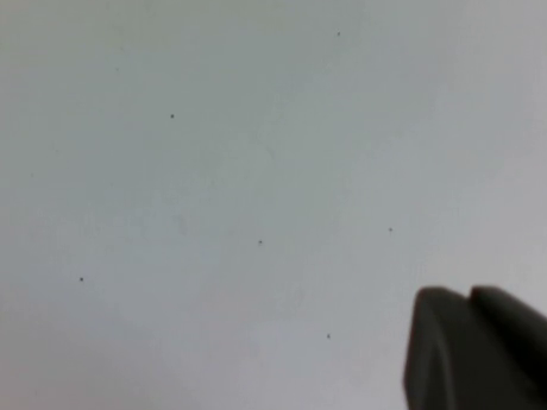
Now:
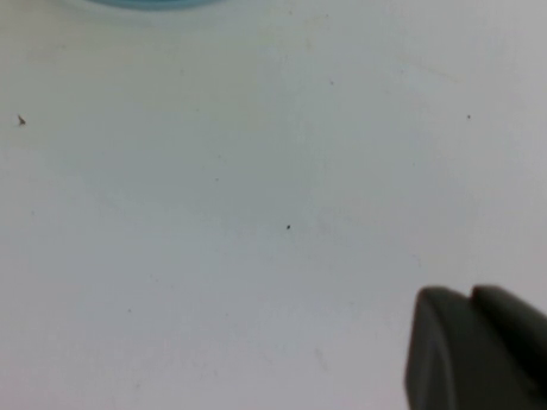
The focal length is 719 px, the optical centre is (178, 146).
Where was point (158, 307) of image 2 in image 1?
[55, 176]
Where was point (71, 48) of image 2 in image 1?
out of view
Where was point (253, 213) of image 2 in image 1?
[144, 104]
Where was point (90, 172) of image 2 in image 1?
[6, 53]
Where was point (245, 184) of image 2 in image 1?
[141, 78]
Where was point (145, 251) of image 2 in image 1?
[48, 128]
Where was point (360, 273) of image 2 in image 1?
[224, 163]
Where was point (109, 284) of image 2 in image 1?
[15, 154]
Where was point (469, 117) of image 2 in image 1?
[339, 37]
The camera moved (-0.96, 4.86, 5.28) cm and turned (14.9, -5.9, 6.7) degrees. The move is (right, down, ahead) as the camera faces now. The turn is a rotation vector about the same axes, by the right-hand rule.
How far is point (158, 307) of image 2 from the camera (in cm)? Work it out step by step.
Match in image 1: (55, 176)
Lens distortion: small
With the camera's turn undone = (55, 176) rotated by (-14.9, 5.9, -6.7) degrees = (142, 379)
Disparity in y = 379 - 307 = 72 px
Pixels from centre = 379 - 146 = 233 px
Depth = (focal length * move down - pixels from centre * move ahead) / disparity = (719 * 4.86 - 233 * 5.28) / 72 = (3494.34 - 1230.24) / 72 = 2264.1 / 72 = 31.4 cm
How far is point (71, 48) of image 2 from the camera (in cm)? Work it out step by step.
Match in image 1: out of view, so can't triangulate
Depth by eye ~ 37.9 cm
